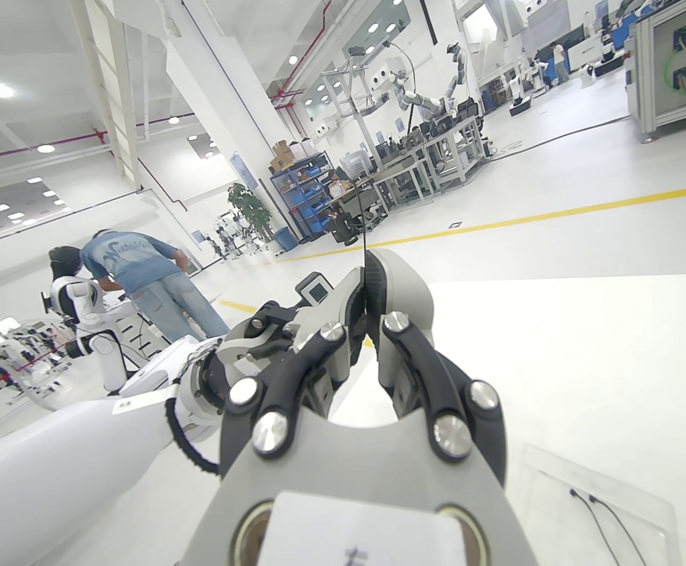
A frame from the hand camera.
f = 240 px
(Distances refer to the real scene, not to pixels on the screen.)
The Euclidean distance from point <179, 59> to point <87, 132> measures 3.36 meters.
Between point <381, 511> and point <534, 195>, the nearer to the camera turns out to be point <381, 511>.
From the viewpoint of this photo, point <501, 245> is 1.86 meters away.
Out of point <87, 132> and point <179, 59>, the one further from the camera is point <87, 132>.
